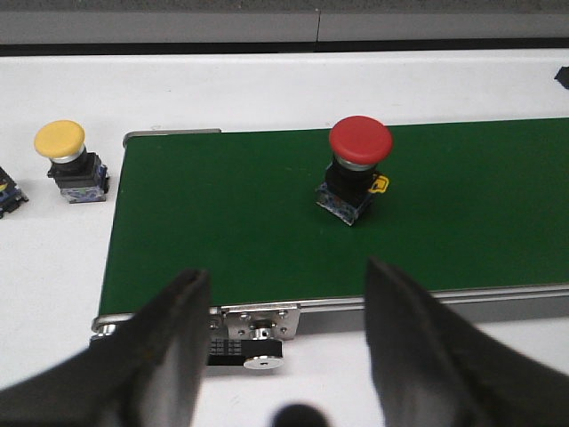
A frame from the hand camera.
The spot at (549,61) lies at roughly 21.0 inches from the camera.
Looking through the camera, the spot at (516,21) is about 20.4 inches away.
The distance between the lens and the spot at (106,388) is 2.5 inches.
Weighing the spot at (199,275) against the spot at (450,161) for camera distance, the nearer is the spot at (199,275).
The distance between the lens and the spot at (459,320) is 3.4 inches.
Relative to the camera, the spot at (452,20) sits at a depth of 20.2 inches.
